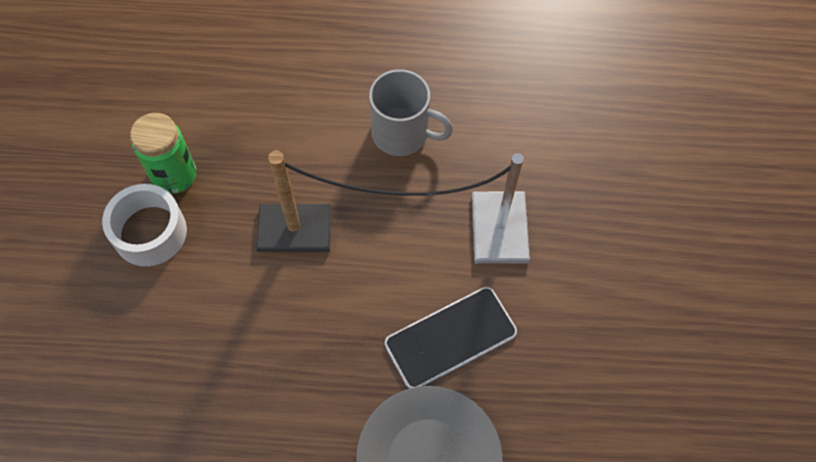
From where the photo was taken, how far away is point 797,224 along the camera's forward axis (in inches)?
45.24

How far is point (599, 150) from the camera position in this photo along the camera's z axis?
1.193 m

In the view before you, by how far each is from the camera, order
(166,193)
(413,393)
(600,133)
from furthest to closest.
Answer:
(600,133) > (166,193) > (413,393)

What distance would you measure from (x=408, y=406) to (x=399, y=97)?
425 millimetres

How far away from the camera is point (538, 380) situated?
1.058m

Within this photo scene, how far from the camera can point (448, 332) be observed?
1073mm

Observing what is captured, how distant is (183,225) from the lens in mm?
1119

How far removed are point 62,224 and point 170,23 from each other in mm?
344

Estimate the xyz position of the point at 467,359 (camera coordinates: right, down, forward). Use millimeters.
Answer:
(73, 158, 1059)

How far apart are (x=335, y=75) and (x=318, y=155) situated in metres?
0.132

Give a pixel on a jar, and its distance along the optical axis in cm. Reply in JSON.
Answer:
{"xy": [163, 152], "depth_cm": 106.3}

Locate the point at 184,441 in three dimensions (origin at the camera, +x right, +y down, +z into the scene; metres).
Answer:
(-0.265, 0.249, 1.023)

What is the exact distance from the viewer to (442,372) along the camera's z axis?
3.452 ft

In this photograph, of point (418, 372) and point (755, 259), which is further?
point (755, 259)

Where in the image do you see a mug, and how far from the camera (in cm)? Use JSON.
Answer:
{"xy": [402, 102], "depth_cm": 120.1}

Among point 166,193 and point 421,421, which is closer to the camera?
point 421,421

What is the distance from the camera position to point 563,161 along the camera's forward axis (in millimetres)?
1185

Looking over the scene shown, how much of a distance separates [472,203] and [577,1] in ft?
1.266

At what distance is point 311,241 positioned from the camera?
3.659ft
